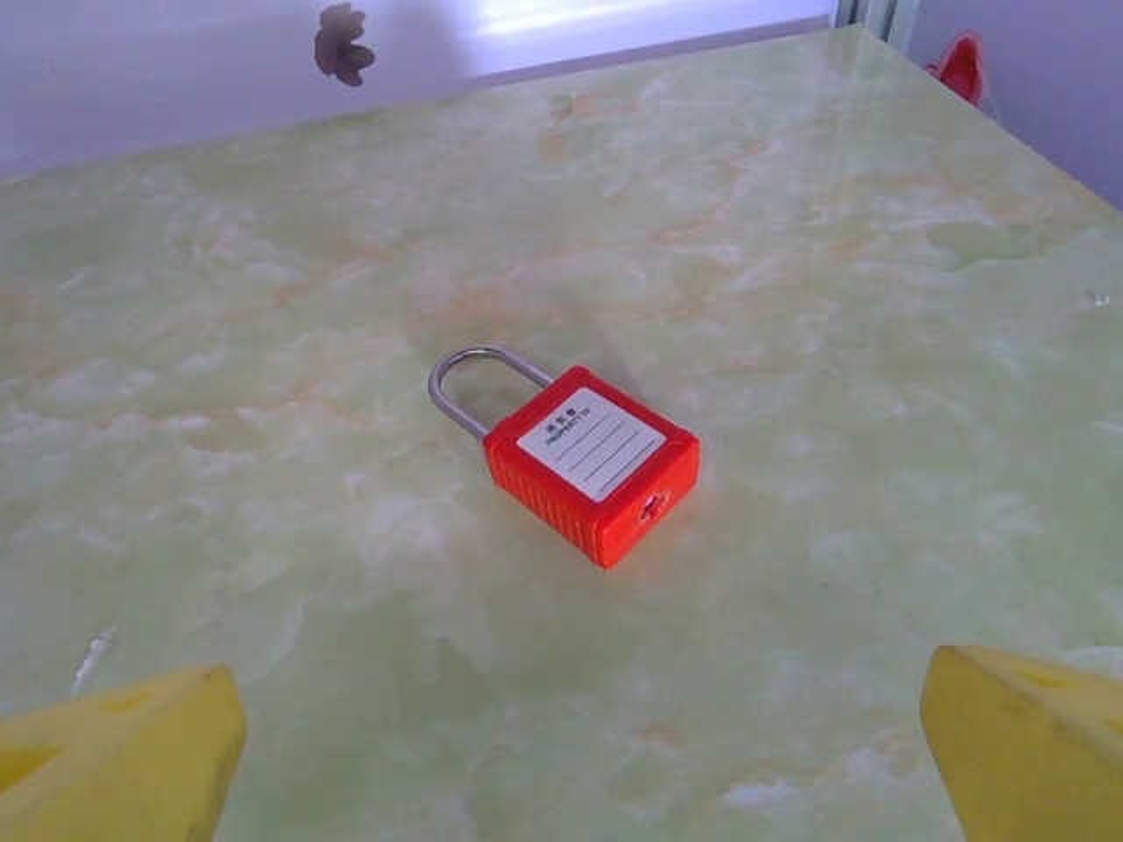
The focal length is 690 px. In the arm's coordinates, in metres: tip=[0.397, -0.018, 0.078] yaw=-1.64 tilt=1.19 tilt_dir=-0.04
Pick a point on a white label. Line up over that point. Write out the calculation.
White label: at (590, 442)
Where the gripper would land: (604, 815)
Gap right in the image: about 0.001 m
Gap up in the image: about 0.082 m
Image right, in the arm's axes = (cos(yaw), sin(yaw)) = (cos(-1.64), sin(-1.64)) = (-0.069, -0.998)
Image up, in the arm's axes = (-sin(yaw), cos(yaw)) = (0.998, -0.069)
Move = gap right * image right + gap up * image up = 0.001 * (-0.069, -0.998) + 0.082 * (0.998, -0.069) = (0.082, -0.007) m
Target = tip + move = (0.397, -0.018) + (0.082, -0.007) = (0.479, -0.025) m
Length of the move = sqrt(0.082^2 + (-0.007)^2) = 0.082 m
Lined up to begin with (within 0.02 m)? 0.082 >= 0.02, so no
